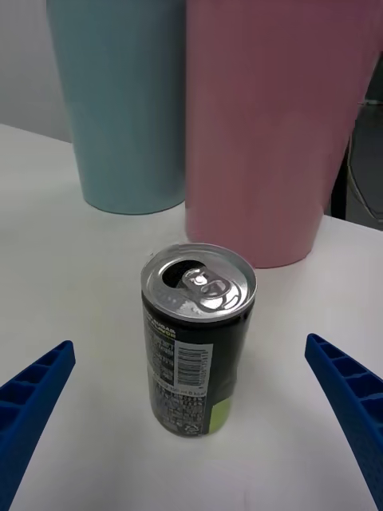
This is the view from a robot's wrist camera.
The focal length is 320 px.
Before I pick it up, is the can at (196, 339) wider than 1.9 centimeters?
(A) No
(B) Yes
(B)
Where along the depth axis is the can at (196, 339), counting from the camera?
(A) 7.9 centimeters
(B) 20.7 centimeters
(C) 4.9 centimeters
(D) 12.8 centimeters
(D)
